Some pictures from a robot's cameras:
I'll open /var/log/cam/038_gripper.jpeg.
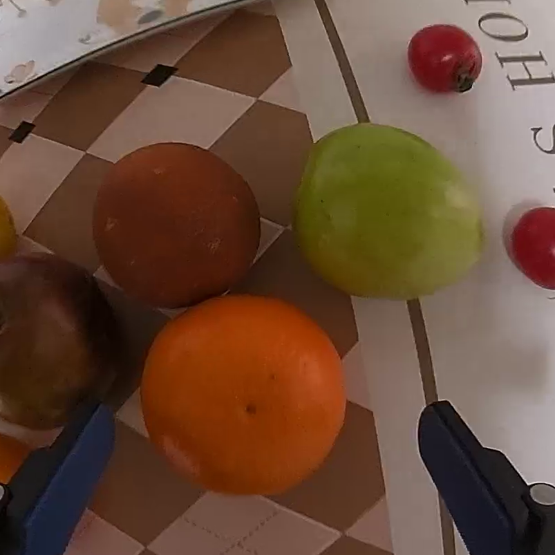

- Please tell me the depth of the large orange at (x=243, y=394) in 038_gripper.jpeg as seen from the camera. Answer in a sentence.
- It's roughly 4.4 inches from the lens.
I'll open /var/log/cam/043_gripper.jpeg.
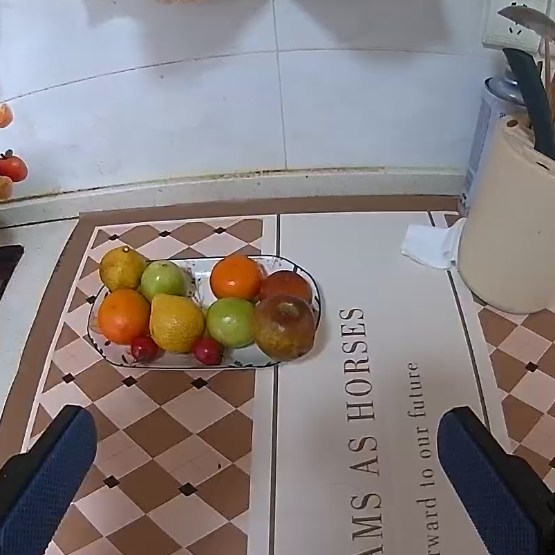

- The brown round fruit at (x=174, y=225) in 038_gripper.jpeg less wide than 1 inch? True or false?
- false
